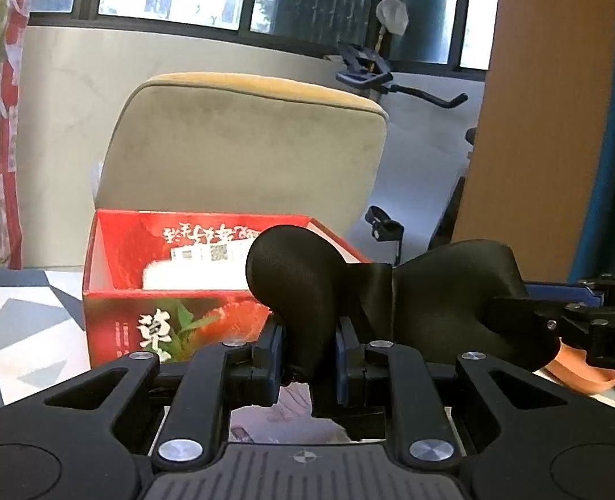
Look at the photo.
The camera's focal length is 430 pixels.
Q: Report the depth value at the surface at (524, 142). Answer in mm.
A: The depth is 749 mm.
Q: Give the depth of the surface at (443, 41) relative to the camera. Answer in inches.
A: It's about 71.9 in away.
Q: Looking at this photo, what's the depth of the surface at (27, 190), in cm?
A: I'd say 149.8 cm.
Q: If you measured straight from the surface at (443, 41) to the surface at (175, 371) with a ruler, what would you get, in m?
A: Looks like 2.139 m.
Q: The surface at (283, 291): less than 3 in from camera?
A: No.
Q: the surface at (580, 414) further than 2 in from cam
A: Yes.
